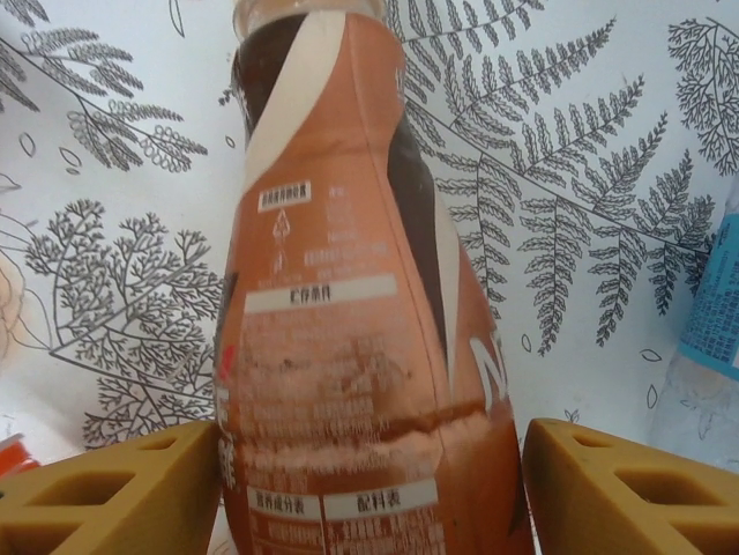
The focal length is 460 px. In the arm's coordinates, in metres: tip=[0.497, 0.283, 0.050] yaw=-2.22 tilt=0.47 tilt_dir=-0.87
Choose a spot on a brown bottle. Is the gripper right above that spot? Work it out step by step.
Brown bottle: at (365, 415)
Where the gripper would land: (373, 442)
Gap right in the image ≈ -0.004 m
Gap up in the image ≈ 0.013 m
Image right, in the arm's axes = (cos(yaw), sin(yaw)) = (cos(-2.22), sin(-2.22)) = (-0.605, -0.797)
Image up, in the arm's axes = (-sin(yaw), cos(yaw)) = (0.797, -0.605)
Move = gap right · image right + gap up · image up = -0.004 · (-0.605, -0.797) + 0.013 · (0.797, -0.605) = (0.013, -0.005) m
Goal = tip + move = (0.497, 0.283) + (0.013, -0.005) = (0.510, 0.278) m
Distance to move = √(0.013² + (-0.005)²) = 0.014 m
Lined up (within 0.02 m)? 0.014 < 0.02, so yes
